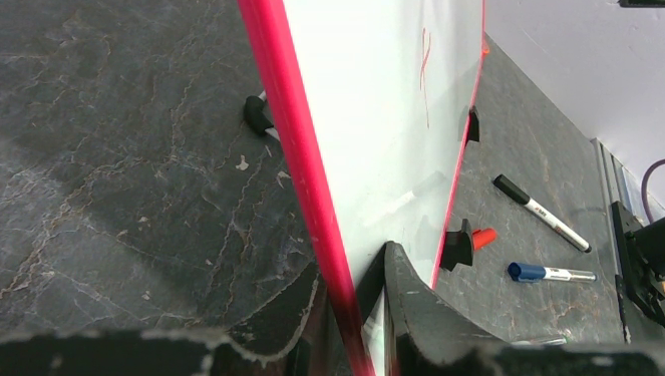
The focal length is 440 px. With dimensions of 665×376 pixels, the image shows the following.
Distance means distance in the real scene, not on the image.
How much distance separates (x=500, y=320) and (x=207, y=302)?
20.6cm

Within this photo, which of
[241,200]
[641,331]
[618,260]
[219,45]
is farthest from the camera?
[618,260]

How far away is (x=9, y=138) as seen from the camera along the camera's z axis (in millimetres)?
181

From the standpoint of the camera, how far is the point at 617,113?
0.722 meters

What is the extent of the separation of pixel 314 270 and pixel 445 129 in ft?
0.543

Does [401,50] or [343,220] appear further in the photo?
[401,50]

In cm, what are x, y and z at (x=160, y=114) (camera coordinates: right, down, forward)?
(-8.7, -3.7, 23.0)

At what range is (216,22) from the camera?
0.983ft

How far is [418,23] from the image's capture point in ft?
0.546

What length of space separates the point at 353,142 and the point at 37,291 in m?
0.127

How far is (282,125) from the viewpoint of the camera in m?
0.081

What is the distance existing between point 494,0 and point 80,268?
73.5 centimetres

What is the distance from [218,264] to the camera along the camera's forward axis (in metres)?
0.200

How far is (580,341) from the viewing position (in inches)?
13.26

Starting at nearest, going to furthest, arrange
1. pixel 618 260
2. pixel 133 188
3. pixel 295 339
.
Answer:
pixel 295 339 → pixel 133 188 → pixel 618 260

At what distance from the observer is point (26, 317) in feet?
0.494

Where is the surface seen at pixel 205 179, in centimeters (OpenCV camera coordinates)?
(-6.3, -0.4, 22.2)

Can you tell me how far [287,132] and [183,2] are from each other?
0.253m

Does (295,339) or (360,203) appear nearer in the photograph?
(295,339)

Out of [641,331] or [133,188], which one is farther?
[641,331]

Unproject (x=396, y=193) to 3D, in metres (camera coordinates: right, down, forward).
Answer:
(0.023, 0.002, 0.150)

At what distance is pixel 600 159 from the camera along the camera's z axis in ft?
2.268

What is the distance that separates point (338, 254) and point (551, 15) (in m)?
0.746
